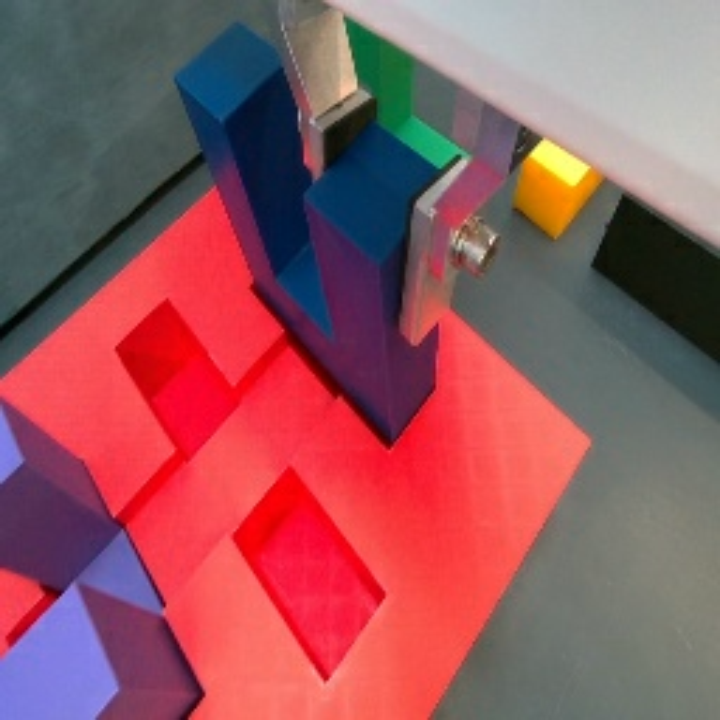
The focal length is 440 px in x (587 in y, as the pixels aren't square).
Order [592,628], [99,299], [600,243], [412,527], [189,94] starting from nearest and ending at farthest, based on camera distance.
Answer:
[189,94]
[412,527]
[592,628]
[99,299]
[600,243]

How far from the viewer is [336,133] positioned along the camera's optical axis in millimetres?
135

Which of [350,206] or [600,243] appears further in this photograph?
[600,243]

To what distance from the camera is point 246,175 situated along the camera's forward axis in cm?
17.1

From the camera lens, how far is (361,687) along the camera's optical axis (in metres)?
0.16

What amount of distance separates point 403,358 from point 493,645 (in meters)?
0.12

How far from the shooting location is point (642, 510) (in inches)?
9.09

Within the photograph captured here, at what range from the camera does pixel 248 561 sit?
190 millimetres

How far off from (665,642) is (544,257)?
0.18 meters

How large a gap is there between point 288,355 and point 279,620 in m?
0.10

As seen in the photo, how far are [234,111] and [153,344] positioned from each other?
13.2cm

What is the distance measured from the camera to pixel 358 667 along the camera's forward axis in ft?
0.54

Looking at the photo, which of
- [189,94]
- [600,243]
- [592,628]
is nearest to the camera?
[189,94]

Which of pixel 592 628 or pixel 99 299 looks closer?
pixel 592 628

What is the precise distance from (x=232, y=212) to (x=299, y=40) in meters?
0.09

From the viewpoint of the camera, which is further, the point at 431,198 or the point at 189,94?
the point at 189,94

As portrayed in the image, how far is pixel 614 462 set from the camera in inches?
9.53

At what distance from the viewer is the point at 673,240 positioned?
24.3 centimetres

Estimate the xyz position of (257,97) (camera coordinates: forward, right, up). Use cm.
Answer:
(15.9, -3.4, 7.2)

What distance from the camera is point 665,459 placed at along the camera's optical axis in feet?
0.79

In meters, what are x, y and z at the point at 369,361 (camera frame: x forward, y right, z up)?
(0.170, 0.007, 0.001)

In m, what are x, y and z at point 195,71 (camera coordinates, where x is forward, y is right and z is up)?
(0.163, -0.058, 0.082)

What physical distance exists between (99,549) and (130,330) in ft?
0.28
